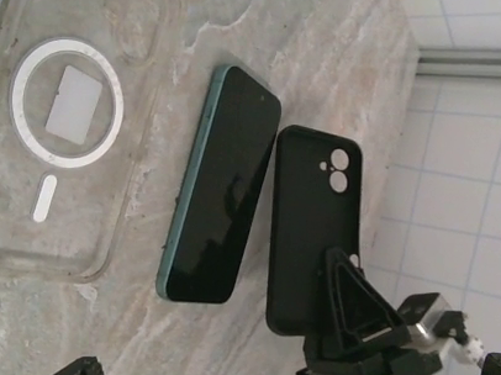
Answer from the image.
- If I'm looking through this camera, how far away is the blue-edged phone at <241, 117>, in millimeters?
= 305
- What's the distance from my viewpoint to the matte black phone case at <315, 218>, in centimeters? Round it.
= 36
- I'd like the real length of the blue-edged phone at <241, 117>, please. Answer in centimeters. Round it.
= 15
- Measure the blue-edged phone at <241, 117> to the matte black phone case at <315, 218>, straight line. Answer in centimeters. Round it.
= 10
